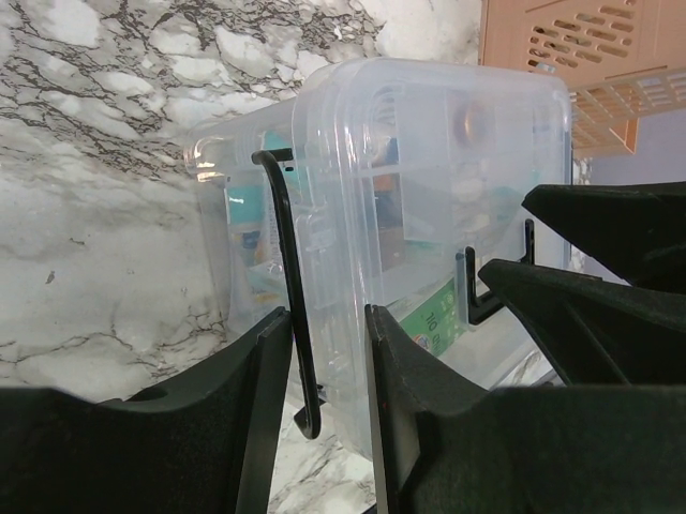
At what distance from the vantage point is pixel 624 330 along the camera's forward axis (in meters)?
0.159

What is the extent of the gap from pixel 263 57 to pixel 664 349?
0.255m

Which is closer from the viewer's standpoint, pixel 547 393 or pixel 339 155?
pixel 547 393

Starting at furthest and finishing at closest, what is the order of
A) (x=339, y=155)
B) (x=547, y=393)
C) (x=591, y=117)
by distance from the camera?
(x=591, y=117), (x=339, y=155), (x=547, y=393)

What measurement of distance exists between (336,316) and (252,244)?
0.366 feet

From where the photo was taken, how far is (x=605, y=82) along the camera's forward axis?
0.361 m

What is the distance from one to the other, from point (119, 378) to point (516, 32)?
0.451m

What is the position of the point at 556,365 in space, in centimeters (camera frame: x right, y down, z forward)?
(9.3, 4.6, 18.5)

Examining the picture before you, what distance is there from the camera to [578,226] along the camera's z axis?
0.729 ft

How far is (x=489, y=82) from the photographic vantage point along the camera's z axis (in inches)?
7.98

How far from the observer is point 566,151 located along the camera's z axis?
276mm

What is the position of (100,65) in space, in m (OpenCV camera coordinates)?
(-0.117, -0.093, 0.197)

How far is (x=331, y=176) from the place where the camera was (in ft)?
0.467

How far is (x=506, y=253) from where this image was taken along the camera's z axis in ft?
0.754

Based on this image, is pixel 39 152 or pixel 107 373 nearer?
pixel 39 152

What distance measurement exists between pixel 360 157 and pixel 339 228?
0.025 metres

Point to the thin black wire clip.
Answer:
(289,258)

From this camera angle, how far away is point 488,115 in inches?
8.08
